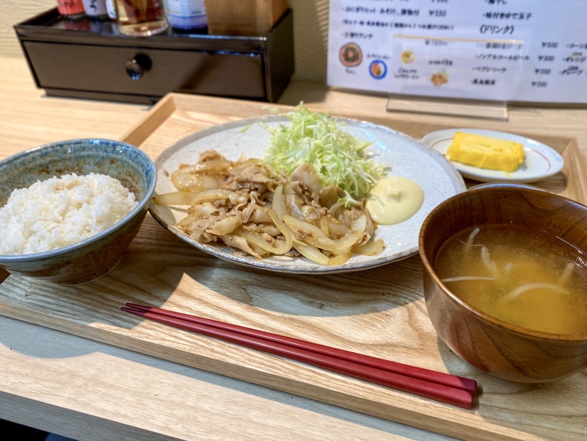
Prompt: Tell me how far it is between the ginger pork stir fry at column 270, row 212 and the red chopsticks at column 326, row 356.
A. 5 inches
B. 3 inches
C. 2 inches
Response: A

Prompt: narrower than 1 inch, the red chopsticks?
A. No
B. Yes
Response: B

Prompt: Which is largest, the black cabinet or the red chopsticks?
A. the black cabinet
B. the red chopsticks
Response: A

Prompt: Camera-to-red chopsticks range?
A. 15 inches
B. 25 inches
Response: A

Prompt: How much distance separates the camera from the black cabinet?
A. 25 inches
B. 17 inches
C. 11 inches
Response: A

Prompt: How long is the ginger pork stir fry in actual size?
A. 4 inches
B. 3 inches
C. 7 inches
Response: C

